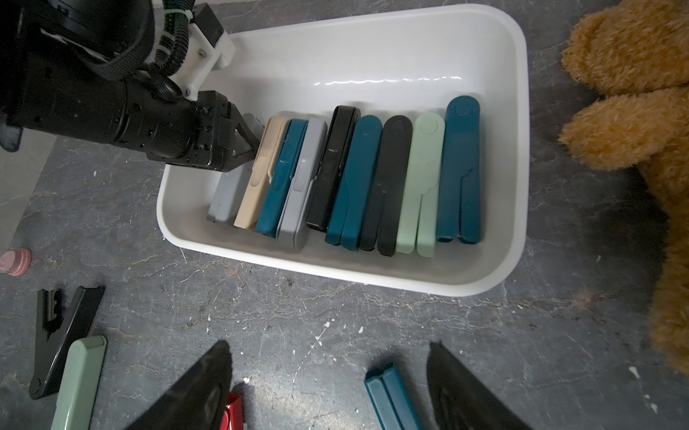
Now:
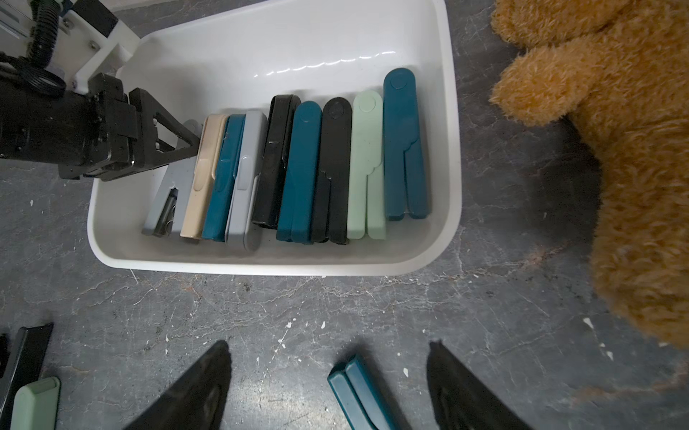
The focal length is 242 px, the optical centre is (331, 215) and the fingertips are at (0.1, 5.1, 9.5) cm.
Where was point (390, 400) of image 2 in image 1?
[421, 412]
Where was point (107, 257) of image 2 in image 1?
[171, 235]
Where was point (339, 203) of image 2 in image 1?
[391, 217]
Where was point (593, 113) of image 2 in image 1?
[667, 166]
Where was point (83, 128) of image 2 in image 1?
[189, 132]
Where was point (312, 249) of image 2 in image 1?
[358, 256]
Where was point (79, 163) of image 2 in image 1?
[174, 156]
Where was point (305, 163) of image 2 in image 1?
[361, 174]
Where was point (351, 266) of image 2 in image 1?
[395, 279]
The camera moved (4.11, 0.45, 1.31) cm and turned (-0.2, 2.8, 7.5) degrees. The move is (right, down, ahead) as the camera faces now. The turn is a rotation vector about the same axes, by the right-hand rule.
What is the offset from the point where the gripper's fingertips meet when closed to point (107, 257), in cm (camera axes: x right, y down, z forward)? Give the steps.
Same point in image 1: (171, 235)
Lens distortion: small
Without the rotation = (171, 235) rotated by (0.2, -2.8, -7.5) degrees = (158, 257)
Parallax in x = 158 - 107 = 51 px
Pixels from centre = 158 - 331 = -173 px
Depth = (focal length × move right - pixels from centre × move ahead) / parallax = (242 × 4.11 - (-173) × 1.31) / 51 = (994.62 - (-226.63)) / 51 = 1221.25 / 51 = 23.9 cm
Right of the camera ≈ -22.3 cm
Down from the camera ≈ 3.9 cm
Offset = (right, down, depth) - fingertips = (-22.3, 3.9, 23.9) - (0.1, 5.1, 9.5) = (-22.4, -1.2, 14.4) cm
If I closed now, would that point be between the fingertips? no
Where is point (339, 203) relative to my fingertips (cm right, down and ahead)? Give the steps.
Same point in image 1: (391, 217)
Lens distortion: small
Without the rotation = (391, 217) rotated by (0.2, -2.8, -7.5) degrees = (378, 209)
Parallax in x = 378 - 339 = 39 px
Pixels from centre = 378 - 331 = 47 px
Depth = (focal length × move right - pixels from centre × move ahead) / parallax = (242 × 4.11 - 47 × 1.31) / 39 = (994.62 - 61.57) / 39 = 933.05 / 39 = 23.9 cm
Right of the camera = (x - centre x) × depth / focal length = (339 - 331) × 23.9 / 242 = 0.8 cm
Down from the camera = (y - centre y) × depth / focal length = (203 - 215) × 23.9 / 242 = -1.2 cm
Offset = (right, down, depth) - fingertips = (0.8, -1.2, 23.9) - (0.1, 5.1, 9.5) = (0.7, -6.3, 14.4) cm
If I closed now, would that point be between the fingertips? no
